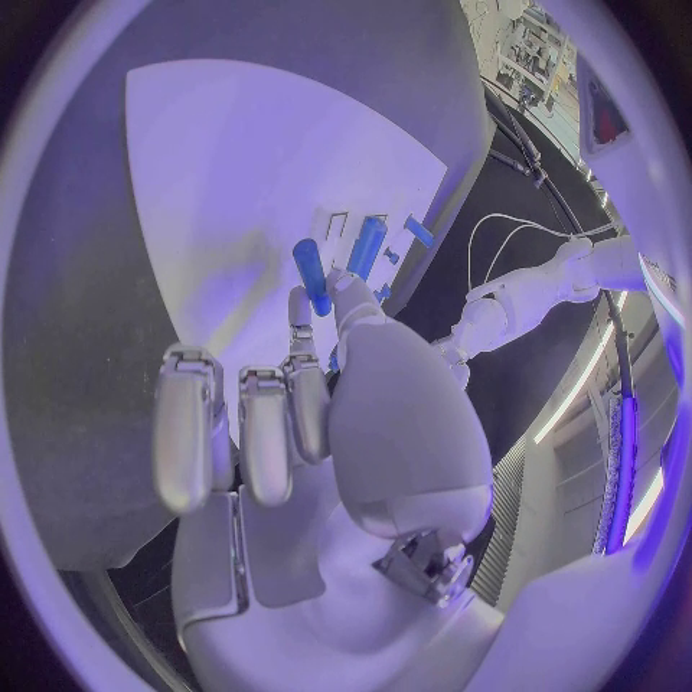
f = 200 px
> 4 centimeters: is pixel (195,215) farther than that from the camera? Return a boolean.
true
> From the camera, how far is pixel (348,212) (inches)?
~5.5 inches
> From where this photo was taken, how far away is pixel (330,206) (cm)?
~13.8 centimeters
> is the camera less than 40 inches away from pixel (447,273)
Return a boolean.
true
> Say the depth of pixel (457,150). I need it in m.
~0.243 meters
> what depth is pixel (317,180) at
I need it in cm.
~11.3 centimeters
